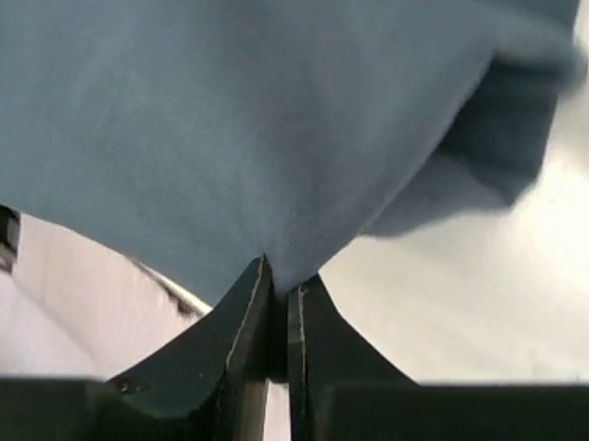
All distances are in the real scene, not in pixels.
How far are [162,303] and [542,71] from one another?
27.7cm

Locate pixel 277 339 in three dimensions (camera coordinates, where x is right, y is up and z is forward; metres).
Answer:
(-0.003, -0.018, 0.092)

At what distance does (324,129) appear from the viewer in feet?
0.54

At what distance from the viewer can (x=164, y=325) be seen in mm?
414

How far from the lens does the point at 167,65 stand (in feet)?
0.64

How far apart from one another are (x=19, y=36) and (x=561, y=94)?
8.44 inches

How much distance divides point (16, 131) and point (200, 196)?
10.3 cm

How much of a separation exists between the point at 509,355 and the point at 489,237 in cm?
5.6

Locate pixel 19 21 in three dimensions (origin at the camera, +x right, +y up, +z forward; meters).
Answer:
(-0.108, 0.079, 0.241)

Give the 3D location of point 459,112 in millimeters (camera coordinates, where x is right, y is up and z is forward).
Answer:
(68, 45, 252)

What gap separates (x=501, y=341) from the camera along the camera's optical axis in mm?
281

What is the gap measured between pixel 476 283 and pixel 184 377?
0.23 meters

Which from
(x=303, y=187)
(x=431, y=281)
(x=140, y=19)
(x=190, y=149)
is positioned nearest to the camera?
(x=303, y=187)

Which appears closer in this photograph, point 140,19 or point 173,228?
point 173,228

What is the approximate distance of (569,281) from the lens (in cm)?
25.6

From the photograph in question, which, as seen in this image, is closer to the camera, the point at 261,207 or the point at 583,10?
the point at 261,207

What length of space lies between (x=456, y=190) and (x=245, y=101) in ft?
0.40

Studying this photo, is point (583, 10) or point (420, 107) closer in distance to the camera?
point (420, 107)

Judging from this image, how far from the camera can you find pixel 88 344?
0.48 m

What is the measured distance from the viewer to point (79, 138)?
0.693ft

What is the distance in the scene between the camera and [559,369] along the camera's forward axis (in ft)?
0.88

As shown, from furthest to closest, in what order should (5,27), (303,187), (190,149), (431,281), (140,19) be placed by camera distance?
(431,281), (5,27), (140,19), (190,149), (303,187)

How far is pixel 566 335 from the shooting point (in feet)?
0.86
